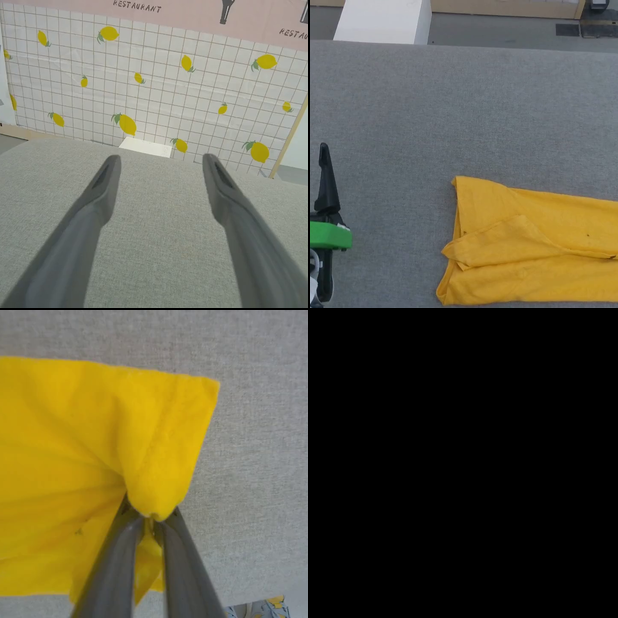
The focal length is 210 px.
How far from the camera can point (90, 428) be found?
0.10 m

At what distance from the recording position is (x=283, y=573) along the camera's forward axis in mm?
171

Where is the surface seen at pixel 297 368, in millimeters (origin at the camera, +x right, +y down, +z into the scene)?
(86, -58, 130)

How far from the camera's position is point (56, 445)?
10.4 centimetres

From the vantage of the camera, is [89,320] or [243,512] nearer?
[89,320]

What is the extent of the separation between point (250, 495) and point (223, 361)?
0.289 ft

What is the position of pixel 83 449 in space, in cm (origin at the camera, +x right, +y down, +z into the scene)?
(-3.6, -0.7, 10.6)

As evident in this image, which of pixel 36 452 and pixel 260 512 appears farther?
pixel 260 512

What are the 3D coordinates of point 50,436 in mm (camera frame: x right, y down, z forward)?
(-52, -14, 102)

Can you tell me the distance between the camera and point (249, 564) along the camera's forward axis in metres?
0.16

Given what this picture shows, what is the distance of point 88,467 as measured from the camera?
0.11 meters

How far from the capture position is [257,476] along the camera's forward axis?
144 mm

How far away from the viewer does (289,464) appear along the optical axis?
146 millimetres

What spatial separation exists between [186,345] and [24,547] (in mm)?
143

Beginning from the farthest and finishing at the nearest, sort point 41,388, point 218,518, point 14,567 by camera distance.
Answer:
point 218,518, point 14,567, point 41,388

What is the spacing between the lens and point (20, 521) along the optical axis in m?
0.11

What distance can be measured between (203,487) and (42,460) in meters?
0.10

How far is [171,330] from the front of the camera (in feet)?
0.36

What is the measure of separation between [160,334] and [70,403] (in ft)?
0.19

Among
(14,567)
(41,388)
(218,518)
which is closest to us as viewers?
(41,388)

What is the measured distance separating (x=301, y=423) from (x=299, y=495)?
0.169ft

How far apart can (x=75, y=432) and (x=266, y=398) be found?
0.373 feet
